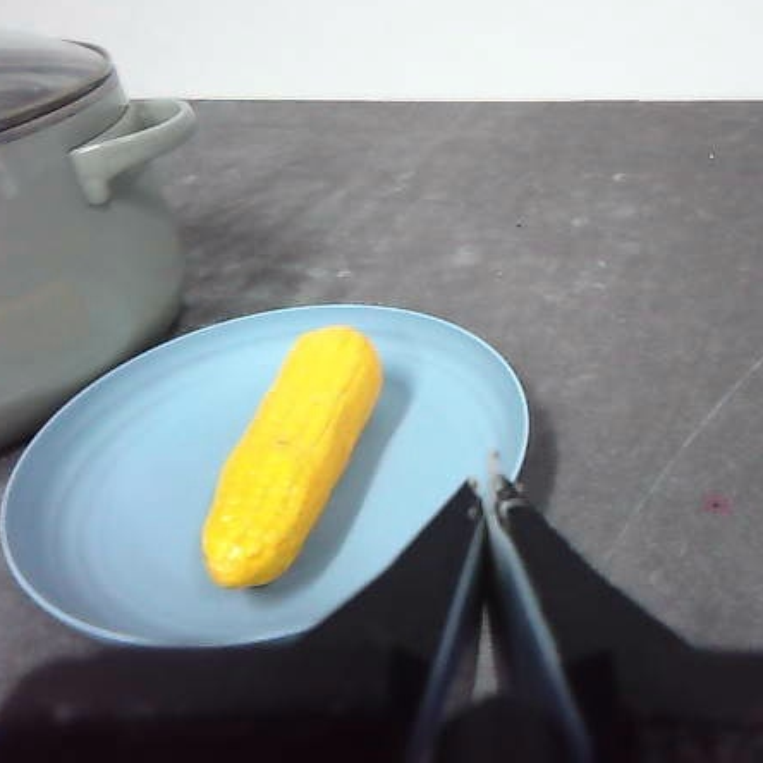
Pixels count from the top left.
will need to grip the corn, how wide is it I'd put it at 3.8 centimetres.
Looking at this photo, is the plate or the corn farther from where the picture was taken? The farther one is the plate.
Find the distance between the corn located at column 294, row 451 and the plate located at column 115, row 456. Just about 9.9 centimetres.
If I'm looking through this camera, how far away is the steamer? It's about 31.0 centimetres away.
